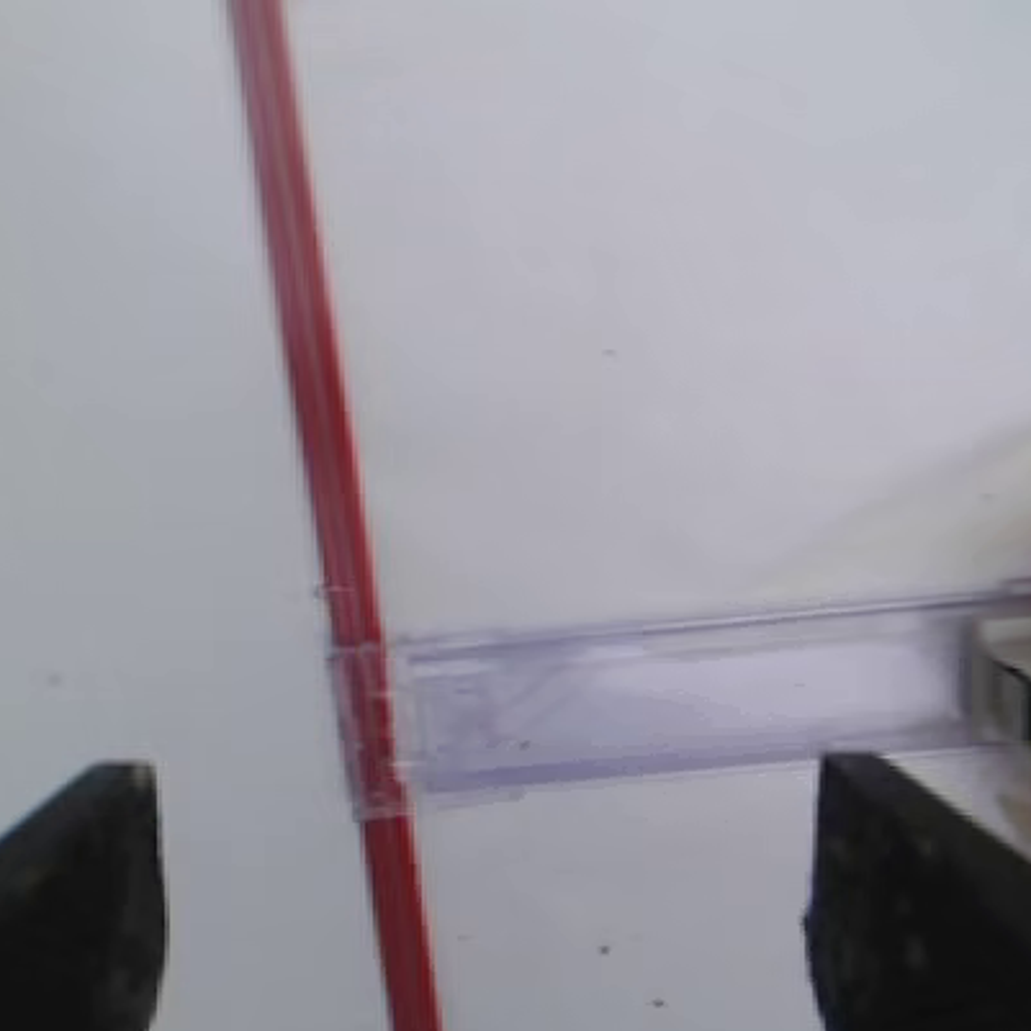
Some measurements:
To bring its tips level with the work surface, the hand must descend 142 mm.
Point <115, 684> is 0 mm above the work surface.
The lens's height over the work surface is 250 mm.
